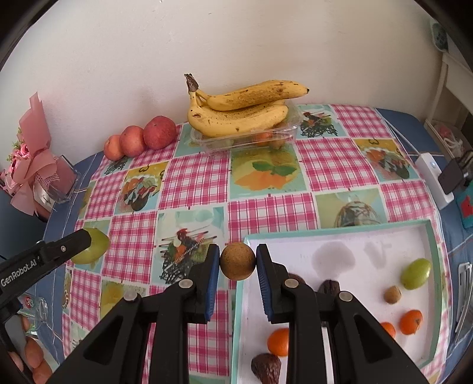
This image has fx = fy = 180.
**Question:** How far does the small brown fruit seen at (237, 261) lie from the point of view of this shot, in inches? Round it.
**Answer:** 4 inches

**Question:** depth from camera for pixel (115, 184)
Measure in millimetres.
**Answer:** 353 millimetres

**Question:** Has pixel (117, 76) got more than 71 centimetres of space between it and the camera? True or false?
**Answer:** False

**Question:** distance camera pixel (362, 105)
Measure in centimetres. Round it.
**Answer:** 34 centimetres

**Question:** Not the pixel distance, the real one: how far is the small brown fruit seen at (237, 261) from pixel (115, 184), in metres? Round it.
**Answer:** 0.38 metres

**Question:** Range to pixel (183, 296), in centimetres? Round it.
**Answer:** 7 centimetres

